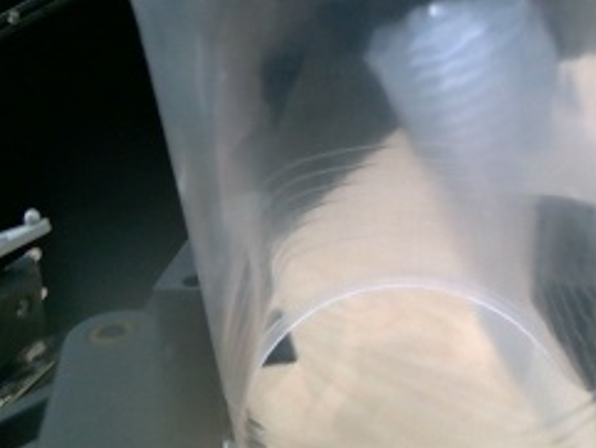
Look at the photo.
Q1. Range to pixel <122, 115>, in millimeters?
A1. Approx. 1310 mm.

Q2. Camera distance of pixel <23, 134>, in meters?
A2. Approx. 1.217 m.

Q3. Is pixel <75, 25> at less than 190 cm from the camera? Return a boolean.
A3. True

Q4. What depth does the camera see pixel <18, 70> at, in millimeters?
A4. Approx. 1186 mm.

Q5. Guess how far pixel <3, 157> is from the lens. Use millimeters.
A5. Approx. 1206 mm.

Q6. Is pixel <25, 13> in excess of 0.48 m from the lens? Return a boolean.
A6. True

